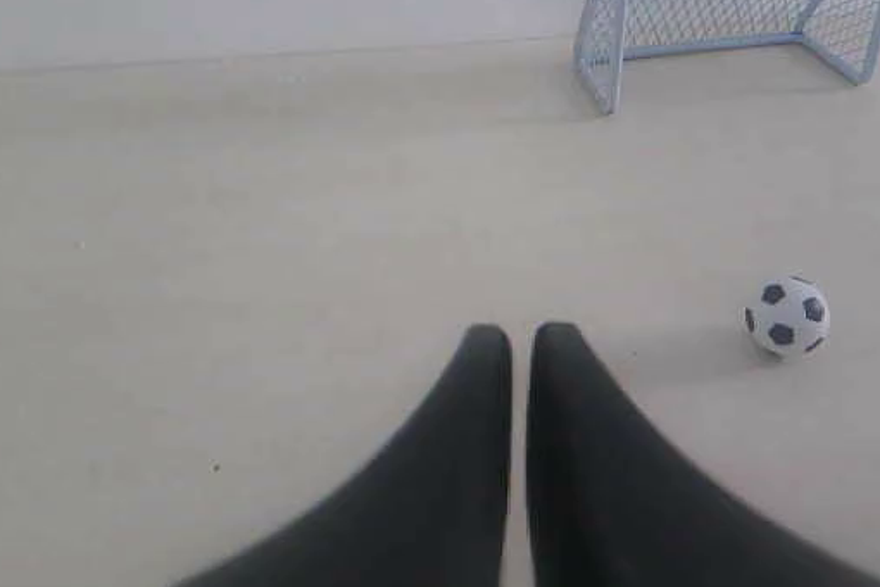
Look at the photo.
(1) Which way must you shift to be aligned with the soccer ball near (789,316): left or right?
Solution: right
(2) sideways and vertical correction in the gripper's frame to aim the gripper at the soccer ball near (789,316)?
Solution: right: 11.2 centimetres / down: 10.3 centimetres
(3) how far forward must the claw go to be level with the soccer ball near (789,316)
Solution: 22.3 centimetres
